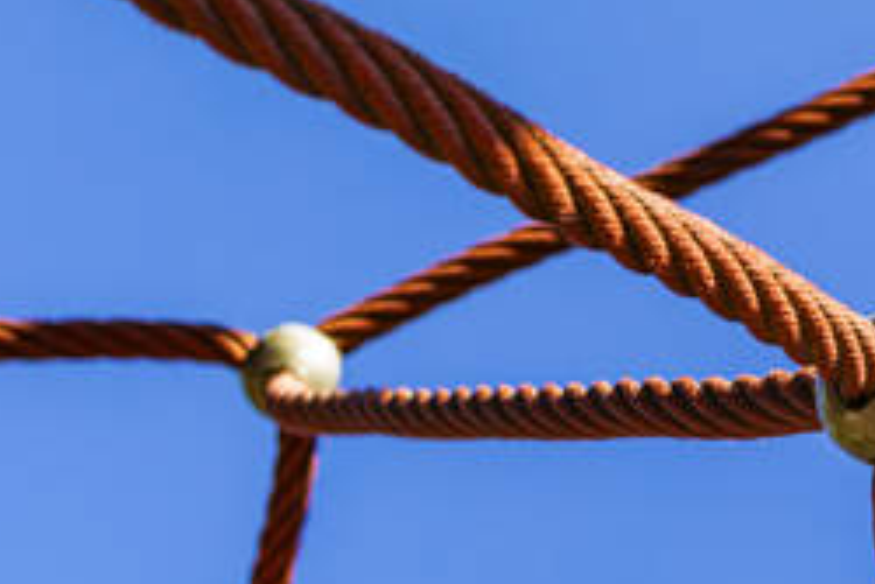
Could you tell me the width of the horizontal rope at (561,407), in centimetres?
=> Around 1.6 cm
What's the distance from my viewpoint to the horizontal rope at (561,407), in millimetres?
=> Around 831 mm
